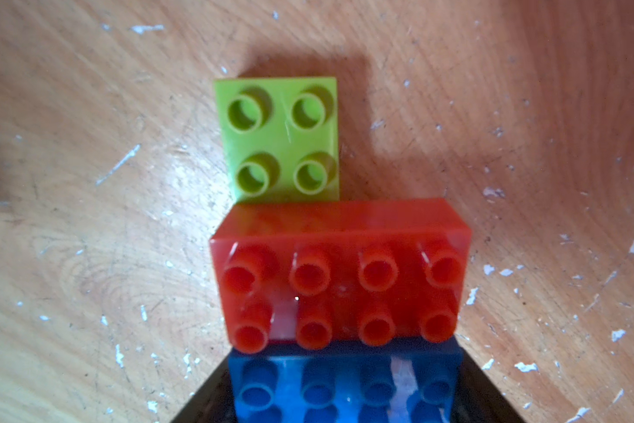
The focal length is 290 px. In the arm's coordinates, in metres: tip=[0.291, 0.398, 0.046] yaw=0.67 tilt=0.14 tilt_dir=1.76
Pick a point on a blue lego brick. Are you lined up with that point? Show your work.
Blue lego brick: pixel (398, 390)
Spot straight below the gripper: (345, 299)
Offset right in the image ≈ 0.012 m
Offset up in the image ≈ 0.007 m, ignoring height (the point only appears below the landing spot because of the viewpoint)
Image right, in the arm's axes = (cos(yaw), sin(yaw)) = (cos(0.67), sin(0.67)) = (0.784, 0.621)
Image up, in the arm's axes = (-sin(yaw), cos(yaw)) = (-0.621, 0.784)
Move = offset right × image right + offset up × image up = 0.012 × (0.784, 0.621) + 0.007 × (-0.621, 0.784) = (0.005, 0.013) m
New position = tip + move = (0.291, 0.398) + (0.005, 0.013) = (0.296, 0.411) m
Length of the move = √(0.005² + 0.013²) = 0.014 m
Lined up (within 0.02 m)? 0.014 < 0.02, so yes
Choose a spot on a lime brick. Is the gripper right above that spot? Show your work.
Lime brick: pixel (279, 115)
Spot straight below the gripper: (345, 299)
Offset right in the image ≈ -0.019 m
Offset up in the image ≈ 0.073 m
Image right, in the arm's axes = (cos(yaw), sin(yaw)) = (cos(0.67), sin(0.67)) = (0.784, 0.621)
Image up, in the arm's axes = (-sin(yaw), cos(yaw)) = (-0.621, 0.784)
Move = offset right × image right + offset up × image up = -0.019 × (0.784, 0.621) + 0.073 × (-0.621, 0.784) = (-0.060, 0.045) m
New position = tip + move = (0.291, 0.398) + (-0.060, 0.045) = (0.231, 0.443) m
Length of the move = √((-0.060)² + 0.045²) = 0.075 m
Lined up (within 0.02 m)? 0.075 ≥ 0.02, so no
